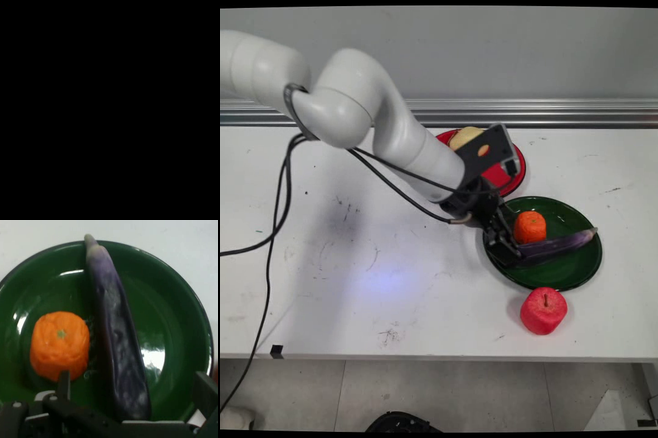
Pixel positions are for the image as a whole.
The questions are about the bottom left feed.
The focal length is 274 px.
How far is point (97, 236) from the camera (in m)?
0.352
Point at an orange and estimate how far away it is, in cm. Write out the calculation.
Location: (60, 345)
Edges: (57, 380), (63, 311)
Span in pixels = √((63 - 57)² + (380 - 311)²) = 69 px
True span ≈ 6.3 cm
Distance from the camera = focal length · true span / span in pixels = 274 · 6.3 / 69 = 25.0 cm
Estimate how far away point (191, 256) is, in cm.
34.1
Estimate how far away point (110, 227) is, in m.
0.358
